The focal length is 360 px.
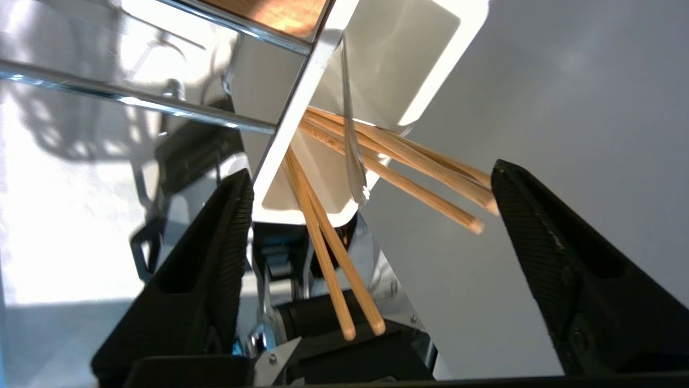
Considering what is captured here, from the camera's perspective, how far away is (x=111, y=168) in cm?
80.0

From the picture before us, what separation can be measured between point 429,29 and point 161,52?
1.992 feet

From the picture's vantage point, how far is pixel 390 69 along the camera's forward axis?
208mm

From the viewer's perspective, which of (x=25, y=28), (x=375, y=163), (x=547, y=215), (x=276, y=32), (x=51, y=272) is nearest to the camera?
(x=547, y=215)

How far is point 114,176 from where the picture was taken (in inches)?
32.04

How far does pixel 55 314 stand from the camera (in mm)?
1026

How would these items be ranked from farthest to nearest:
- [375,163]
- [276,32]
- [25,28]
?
[25,28], [375,163], [276,32]

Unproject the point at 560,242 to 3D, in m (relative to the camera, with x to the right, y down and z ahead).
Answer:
(0.052, 0.012, 0.085)

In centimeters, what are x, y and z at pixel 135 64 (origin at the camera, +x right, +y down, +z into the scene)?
(-37.0, -22.7, 62.6)

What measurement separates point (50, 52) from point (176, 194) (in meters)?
0.295

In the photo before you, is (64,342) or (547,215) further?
(64,342)

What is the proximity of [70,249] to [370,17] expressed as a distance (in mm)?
1028

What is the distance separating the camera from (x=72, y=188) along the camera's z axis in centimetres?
80.0

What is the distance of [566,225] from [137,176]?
92.3 centimetres

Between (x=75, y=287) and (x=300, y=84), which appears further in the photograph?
(x=75, y=287)

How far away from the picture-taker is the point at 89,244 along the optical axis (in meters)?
0.911

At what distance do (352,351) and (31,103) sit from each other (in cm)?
73.5

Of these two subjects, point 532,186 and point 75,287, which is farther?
point 75,287

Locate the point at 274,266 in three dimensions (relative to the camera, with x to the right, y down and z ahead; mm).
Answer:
(-164, 172, 829)

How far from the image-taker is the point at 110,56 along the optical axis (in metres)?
0.604

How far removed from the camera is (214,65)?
0.696m

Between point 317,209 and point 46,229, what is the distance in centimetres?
92.3

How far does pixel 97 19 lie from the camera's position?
568 mm
